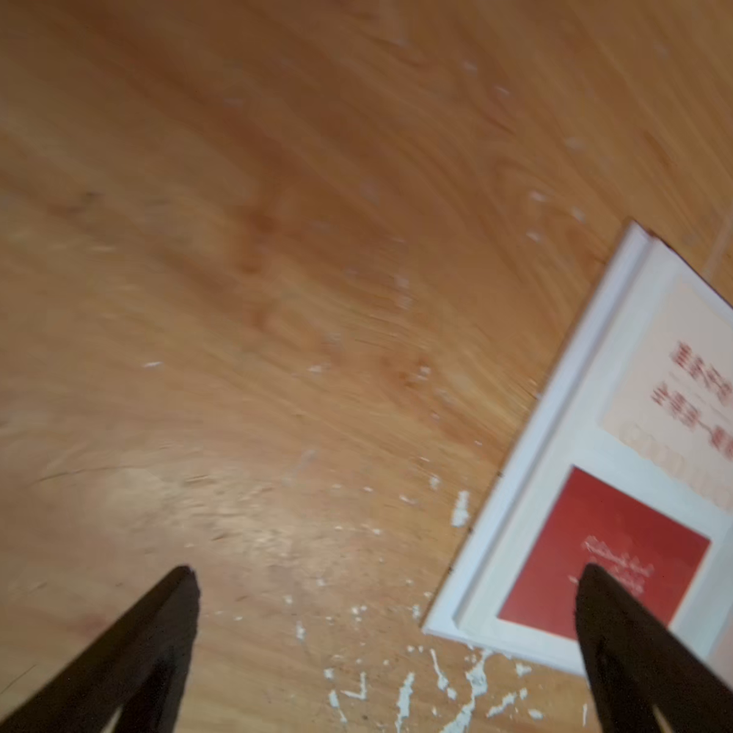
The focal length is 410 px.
**Question:** From the tips of the fingers, how far forward along the approach axis is the red card? No need to be exact. Reply in plain English.
**Answer:** 5in from the fingertips.

